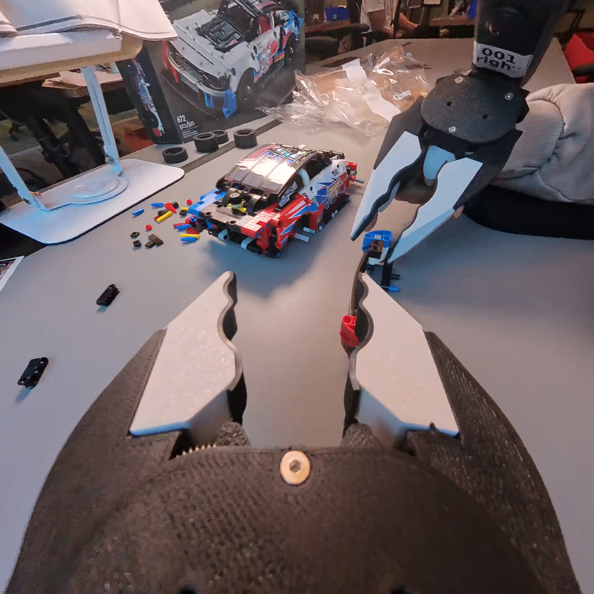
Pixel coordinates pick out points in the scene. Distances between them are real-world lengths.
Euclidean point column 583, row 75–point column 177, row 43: 1004 millimetres
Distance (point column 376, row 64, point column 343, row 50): 2562 millimetres
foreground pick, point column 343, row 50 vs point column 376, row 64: Point column 376, row 64
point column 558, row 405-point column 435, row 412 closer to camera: Point column 435, row 412
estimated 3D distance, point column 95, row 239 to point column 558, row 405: 463 millimetres
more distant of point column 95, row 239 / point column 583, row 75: Point column 583, row 75
